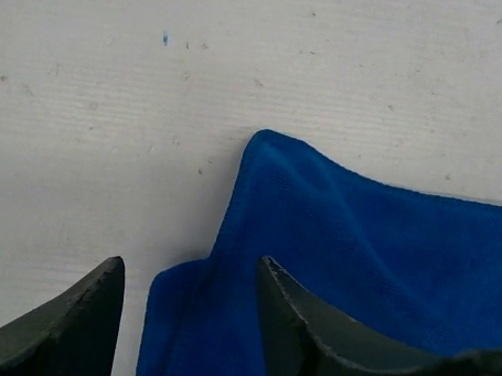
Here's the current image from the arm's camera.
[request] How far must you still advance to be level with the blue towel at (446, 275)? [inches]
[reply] 0.9
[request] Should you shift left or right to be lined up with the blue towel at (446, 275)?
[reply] right
